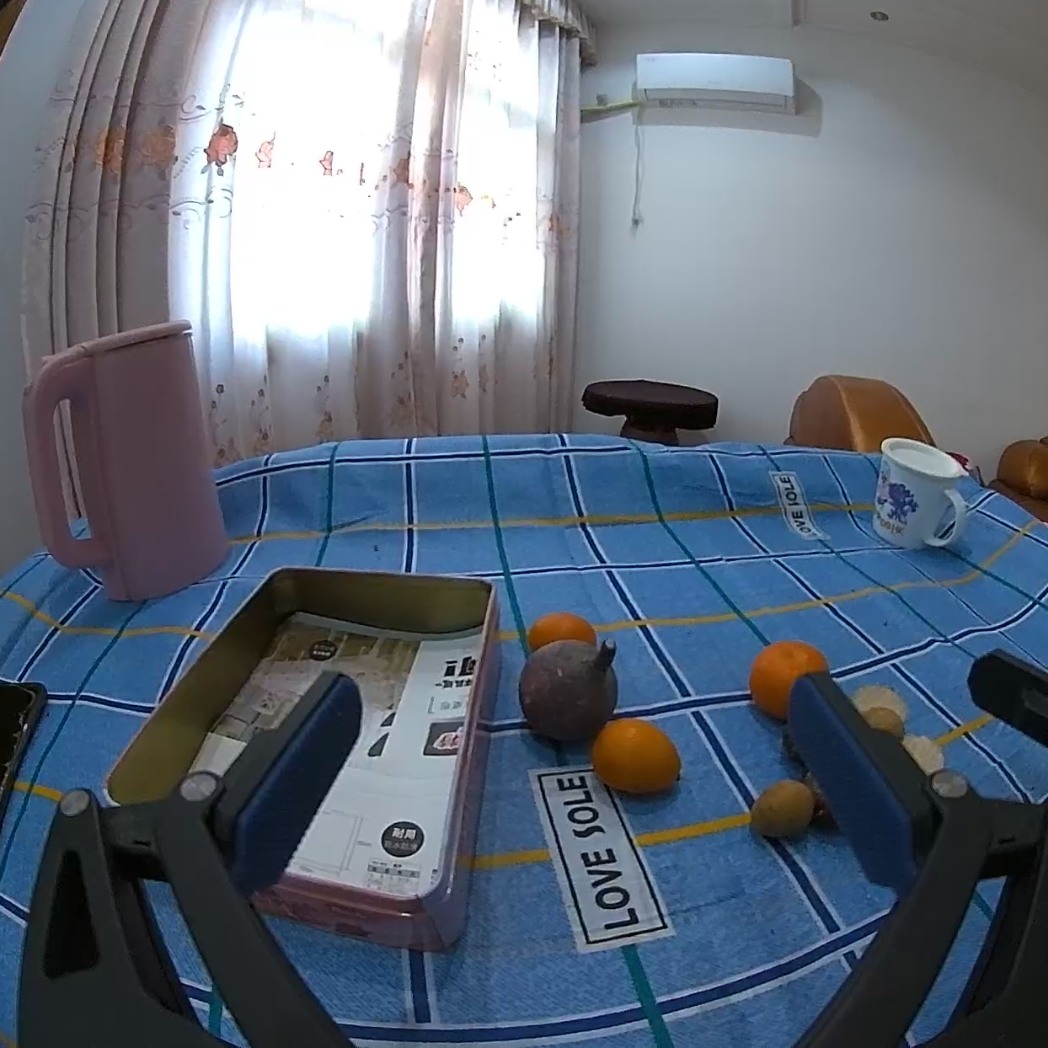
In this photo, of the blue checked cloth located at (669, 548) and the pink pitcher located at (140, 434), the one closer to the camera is the pink pitcher.
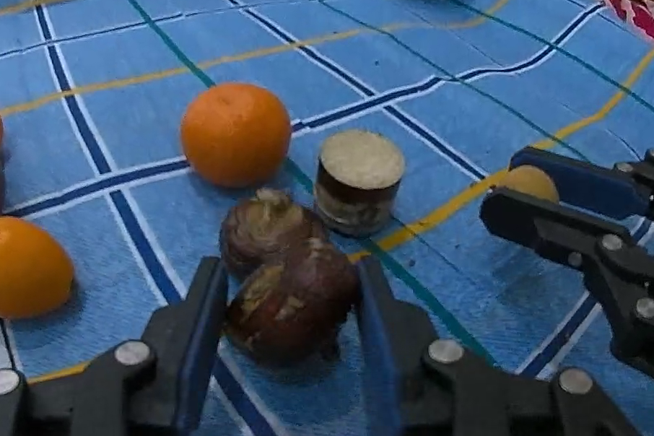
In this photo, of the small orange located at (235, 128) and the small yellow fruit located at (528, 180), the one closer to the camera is the small yellow fruit.
